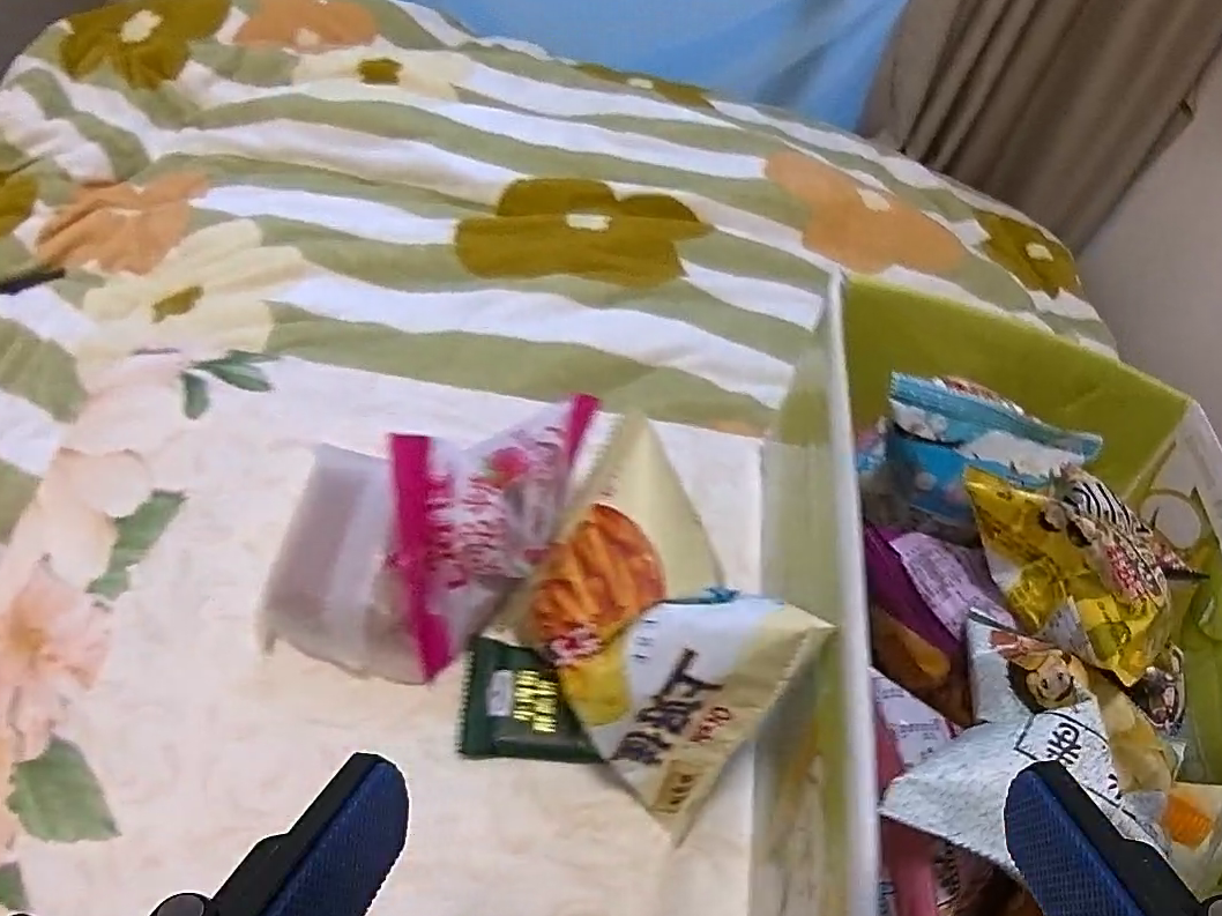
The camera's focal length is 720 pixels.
One person says the yellow packet @ (668, 701) is left of the pink packet @ (476, 514) in the camera view; another says right. Which word did the mistaken person use: right or left?
left
A tool is carried from the pink packet @ (476, 514) straight over to the yellow packet @ (668, 701). Does it head left or right in the picture?
right
